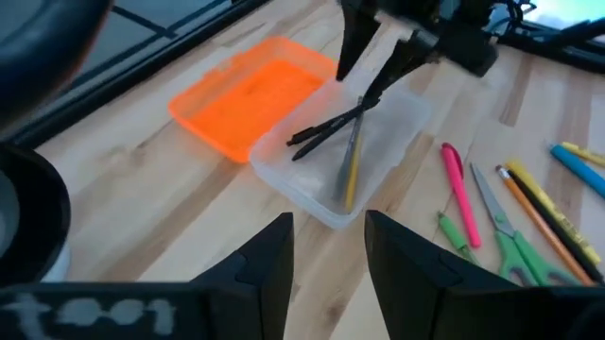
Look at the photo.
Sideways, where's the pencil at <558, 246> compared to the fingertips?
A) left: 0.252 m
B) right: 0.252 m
B) right: 0.252 m
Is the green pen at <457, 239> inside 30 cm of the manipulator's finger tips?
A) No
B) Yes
B) Yes
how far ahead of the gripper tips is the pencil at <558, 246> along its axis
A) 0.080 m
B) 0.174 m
B) 0.174 m
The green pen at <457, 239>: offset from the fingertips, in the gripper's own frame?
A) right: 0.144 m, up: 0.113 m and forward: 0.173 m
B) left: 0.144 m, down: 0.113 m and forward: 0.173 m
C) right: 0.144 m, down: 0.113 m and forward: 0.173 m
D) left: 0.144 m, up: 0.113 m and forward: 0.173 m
C) right: 0.144 m, down: 0.113 m and forward: 0.173 m
